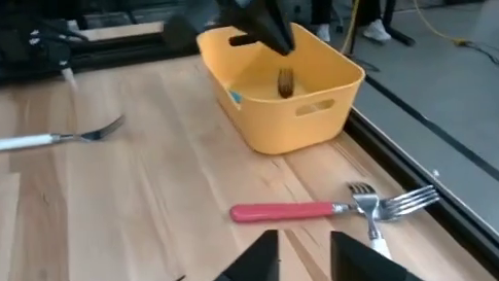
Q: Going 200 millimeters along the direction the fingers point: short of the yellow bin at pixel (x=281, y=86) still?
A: Yes.
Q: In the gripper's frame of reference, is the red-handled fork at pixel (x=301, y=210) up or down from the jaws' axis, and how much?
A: Down by 77 millimeters.
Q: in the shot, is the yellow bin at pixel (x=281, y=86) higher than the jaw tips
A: Yes.
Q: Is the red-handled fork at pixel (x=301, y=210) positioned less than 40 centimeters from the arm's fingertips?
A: Yes.
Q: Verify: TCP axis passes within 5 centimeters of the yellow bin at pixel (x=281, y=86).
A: Yes.
